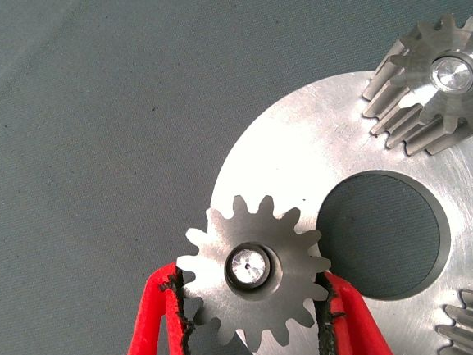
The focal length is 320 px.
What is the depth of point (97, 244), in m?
0.143
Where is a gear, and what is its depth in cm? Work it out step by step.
Pixel: (253, 266)
Endpoints: (233, 212), (279, 343)
Size in pixels = sqrt((279 - 233)^2 + (343 - 212)^2) = 139 px
Actual size: about 3.5 cm
Depth = focal length * actual size / size in pixels = 320 * 3.5 / 139 = 8.1 cm
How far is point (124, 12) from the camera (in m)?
0.162
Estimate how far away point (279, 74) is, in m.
0.149
